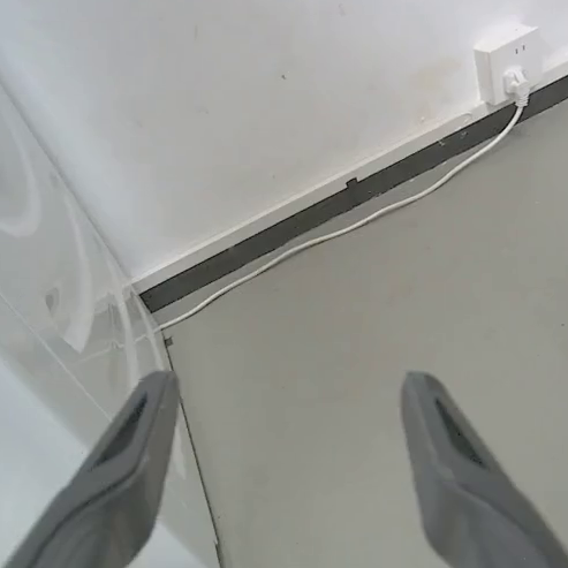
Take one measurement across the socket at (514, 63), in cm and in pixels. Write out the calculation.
True span: about 10.7 cm
Endpoints: (477, 67), (542, 60)
Apparent span = sqrt((542 - 477)^2 + (67 - 60)^2) = 65 px
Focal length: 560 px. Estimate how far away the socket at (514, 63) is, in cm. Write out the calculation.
Depth = focal length * true span / apparent span = 560 * 10.7 / 65 = 92.2 cm
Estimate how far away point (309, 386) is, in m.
0.729
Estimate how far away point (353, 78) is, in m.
0.840
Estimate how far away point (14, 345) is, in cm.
34.6
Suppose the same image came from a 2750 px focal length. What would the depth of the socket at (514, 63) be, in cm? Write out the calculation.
Depth = focal length * true span / apparent span = 2750 * 10.7 / 65 = 452.7 cm
